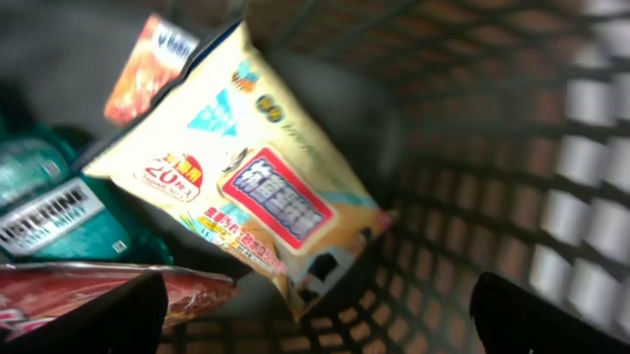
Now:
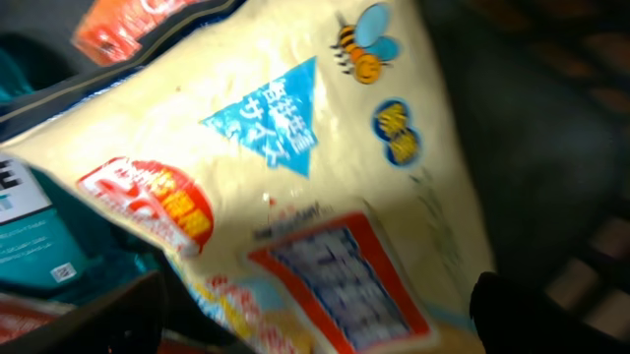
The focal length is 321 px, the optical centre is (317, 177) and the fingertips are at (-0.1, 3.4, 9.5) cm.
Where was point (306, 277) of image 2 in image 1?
[255, 195]
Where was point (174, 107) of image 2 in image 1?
[172, 123]
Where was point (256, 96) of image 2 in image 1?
[207, 109]
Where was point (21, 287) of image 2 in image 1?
[98, 259]
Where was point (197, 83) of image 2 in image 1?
[180, 110]
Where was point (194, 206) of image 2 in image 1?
[191, 165]
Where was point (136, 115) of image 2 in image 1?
[154, 133]
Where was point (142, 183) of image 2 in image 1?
[165, 162]
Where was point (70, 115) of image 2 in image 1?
[123, 143]
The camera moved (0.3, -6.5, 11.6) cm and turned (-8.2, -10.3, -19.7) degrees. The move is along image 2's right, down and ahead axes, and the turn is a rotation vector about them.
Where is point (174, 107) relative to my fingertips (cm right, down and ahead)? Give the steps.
In image 1: (172, 123)
Lens distortion: small
Corrected for the turn = (172, 123) rotated by (8.2, 10.3, 19.7) degrees = (265, 43)
Shift in x = 265 - 174 = 91 px
Pixels from centre = 265 - 317 = -52 px
Depth = (focal length * move right - pixels from centre * move ahead) / shift = (321 * 0.3 - (-52) * 11.6) / 91 = (96.3 - (-603.2)) / 91 = 699.5 / 91 = 7.7 cm
Right of the camera = (x - centre x) * depth / focal length = (174 - 317) * 7.7 / 321 = -3.4 cm
Down from the camera = (y - centre y) * depth / focal length = (107 - 177) * 7.7 / 321 = -1.7 cm
Offset = (right, down, depth) - fingertips = (-3.4, -1.7, 7.7) - (-0.1, 3.4, 9.5) = (-3.3, -5.1, -1.8) cm
Between the fingers? no
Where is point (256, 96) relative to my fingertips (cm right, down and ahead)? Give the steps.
In image 1: (207, 109)
Lens distortion: small
Corrected for the turn = (207, 109) rotated by (8.2, 10.3, 19.7) degrees = (301, 39)
Shift in y = 39 - 96 = -57 px
Pixels from centre = 39 - 177 = -138 px
Depth = (focal length * move down - pixels from centre * move ahead) / shift = (321 * (-6.5) - (-138) * 11.6) / (-57) = (-2086.5 - (-1600.8)) / (-57) = -485.7 / (-57) = 8.5 cm
Right of the camera = (x - centre x) * depth / focal length = (256 - 317) * 8.5 / 321 = -1.6 cm
Down from the camera = (y - centre y) * depth / focal length = (96 - 177) * 8.5 / 321 = -2.1 cm
Offset = (right, down, depth) - fingertips = (-1.6, -2.1, 8.5) - (-0.1, 3.4, 9.5) = (-1.5, -5.5, -1.0) cm
Between the fingers? no
